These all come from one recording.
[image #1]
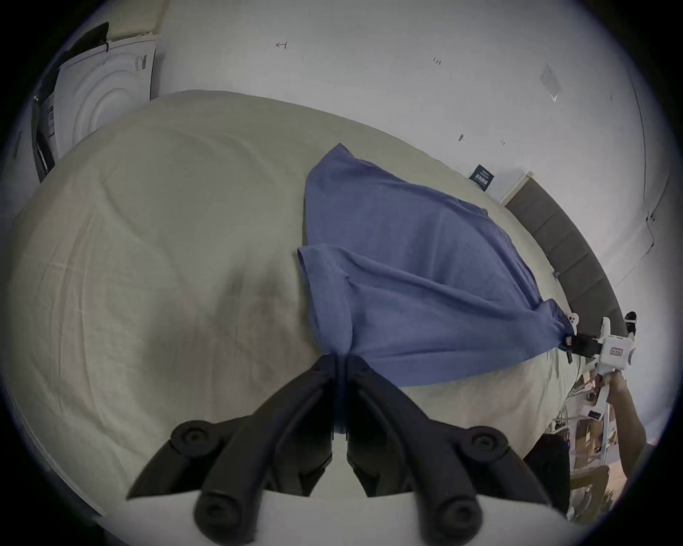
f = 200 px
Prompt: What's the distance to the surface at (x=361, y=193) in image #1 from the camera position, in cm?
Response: 28.9

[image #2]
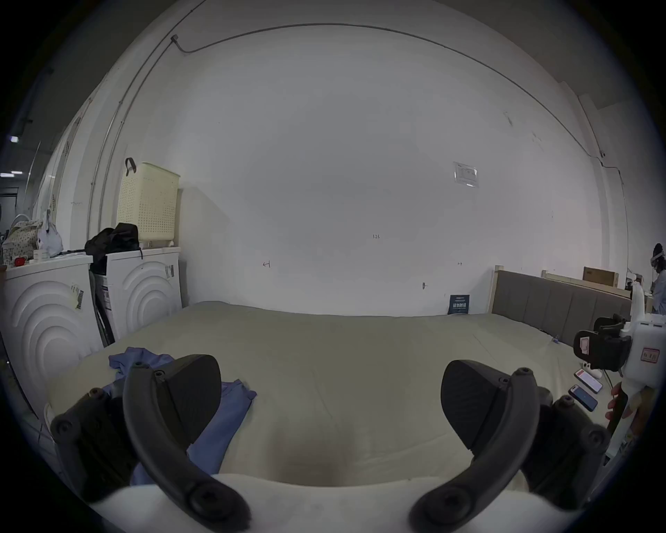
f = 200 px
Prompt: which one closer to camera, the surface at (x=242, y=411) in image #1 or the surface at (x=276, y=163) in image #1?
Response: surface at (x=242, y=411) in image #1

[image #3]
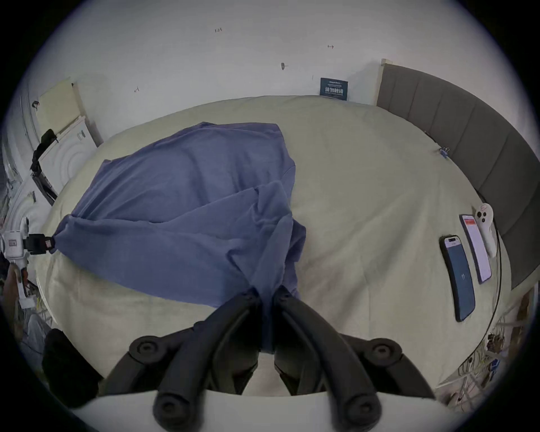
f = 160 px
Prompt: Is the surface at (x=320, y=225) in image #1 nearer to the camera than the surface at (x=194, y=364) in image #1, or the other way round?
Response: surface at (x=194, y=364) in image #1

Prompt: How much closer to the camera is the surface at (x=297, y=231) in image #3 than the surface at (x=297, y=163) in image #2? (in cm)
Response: 89.0

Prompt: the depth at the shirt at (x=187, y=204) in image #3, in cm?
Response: 21.8

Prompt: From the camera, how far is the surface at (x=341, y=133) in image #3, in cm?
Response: 35.2

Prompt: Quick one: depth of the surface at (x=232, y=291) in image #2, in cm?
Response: 114.8

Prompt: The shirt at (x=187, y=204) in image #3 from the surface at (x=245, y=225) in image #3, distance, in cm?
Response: 10.3

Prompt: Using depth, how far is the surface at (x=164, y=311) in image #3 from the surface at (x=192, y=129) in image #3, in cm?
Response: 39.7

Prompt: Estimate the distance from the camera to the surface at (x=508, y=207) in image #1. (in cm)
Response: 100.8

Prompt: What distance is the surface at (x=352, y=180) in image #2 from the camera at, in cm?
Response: 108.9

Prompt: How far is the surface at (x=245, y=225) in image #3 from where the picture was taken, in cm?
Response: 18.7

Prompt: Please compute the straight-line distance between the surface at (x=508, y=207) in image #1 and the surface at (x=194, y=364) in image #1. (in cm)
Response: 160.7

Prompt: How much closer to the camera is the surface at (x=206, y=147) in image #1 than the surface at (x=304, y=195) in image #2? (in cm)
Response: 86.1

